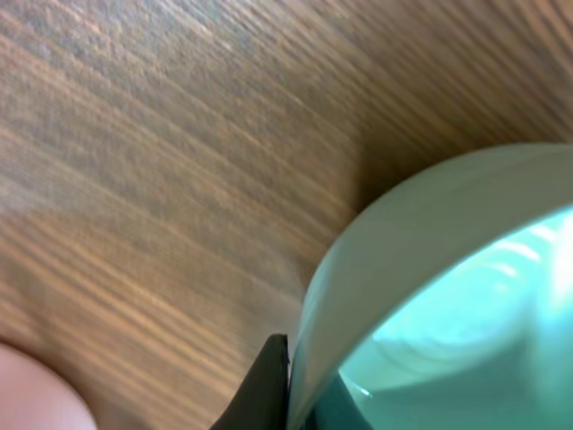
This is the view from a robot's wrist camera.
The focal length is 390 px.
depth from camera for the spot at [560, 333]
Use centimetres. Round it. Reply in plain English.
It's about 11 cm away.
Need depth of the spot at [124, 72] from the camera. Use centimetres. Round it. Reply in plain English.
Around 9 cm.
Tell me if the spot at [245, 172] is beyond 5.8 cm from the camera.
yes
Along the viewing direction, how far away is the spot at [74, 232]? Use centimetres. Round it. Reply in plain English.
About 12 cm from the camera.
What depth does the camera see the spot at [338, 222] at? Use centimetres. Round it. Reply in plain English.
I'd estimate 11 cm.
